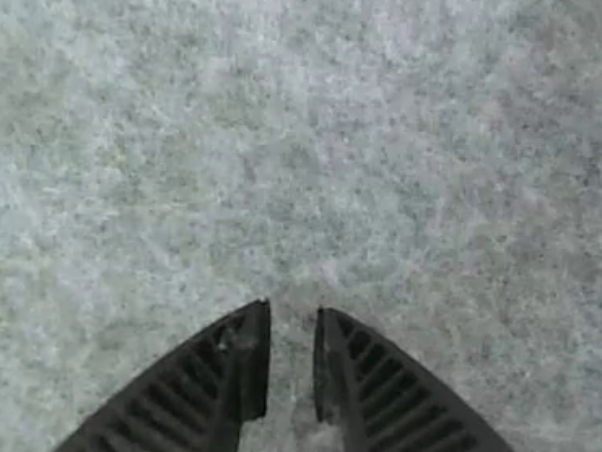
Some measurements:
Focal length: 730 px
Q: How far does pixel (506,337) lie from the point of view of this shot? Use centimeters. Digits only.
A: 13.7
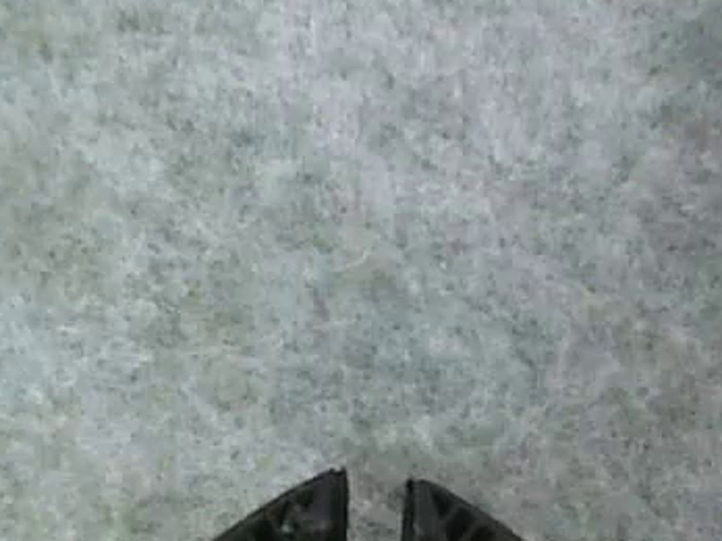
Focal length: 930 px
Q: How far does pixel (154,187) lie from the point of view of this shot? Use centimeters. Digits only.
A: 14.2
